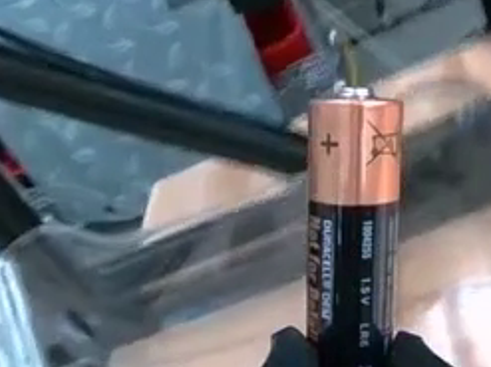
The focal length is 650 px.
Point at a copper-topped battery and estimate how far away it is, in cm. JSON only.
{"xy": [354, 250], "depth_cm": 9.5}
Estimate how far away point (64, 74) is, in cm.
30.5
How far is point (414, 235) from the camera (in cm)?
36.4
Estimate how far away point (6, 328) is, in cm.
33.9
